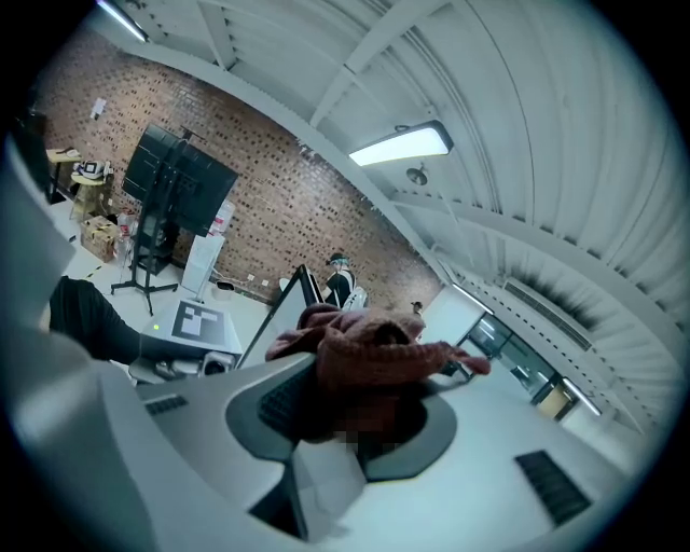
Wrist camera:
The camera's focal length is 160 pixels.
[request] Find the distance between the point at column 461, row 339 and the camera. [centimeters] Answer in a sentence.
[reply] In this image, the depth of the point at column 461, row 339 is roughly 345.7 centimeters.
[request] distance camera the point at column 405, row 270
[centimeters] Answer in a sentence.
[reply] Measured from the camera, the point at column 405, row 270 is 335.5 centimeters away.
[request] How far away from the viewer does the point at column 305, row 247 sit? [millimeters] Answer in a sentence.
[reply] The range from the camera to the point at column 305, row 247 is 2381 millimeters.
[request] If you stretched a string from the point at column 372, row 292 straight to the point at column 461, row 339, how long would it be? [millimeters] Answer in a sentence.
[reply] The distance from the point at column 372, row 292 to the point at column 461, row 339 is 2757 millimeters.
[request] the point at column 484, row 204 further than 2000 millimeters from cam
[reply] no
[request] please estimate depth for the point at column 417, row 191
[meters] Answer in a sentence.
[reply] Relative to the camera, the point at column 417, row 191 sits at a depth of 1.972 meters.
